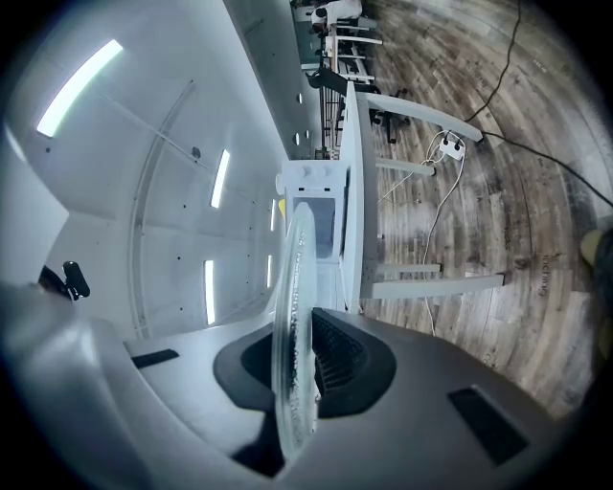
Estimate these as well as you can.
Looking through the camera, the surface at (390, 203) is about 1650 mm away.
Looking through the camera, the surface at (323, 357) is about 88 mm away.
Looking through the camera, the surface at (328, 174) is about 481 mm away.
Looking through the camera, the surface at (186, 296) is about 2385 mm away.
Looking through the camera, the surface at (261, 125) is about 2994 mm away.
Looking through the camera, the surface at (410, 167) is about 842 mm away.
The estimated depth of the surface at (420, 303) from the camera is 958 mm.
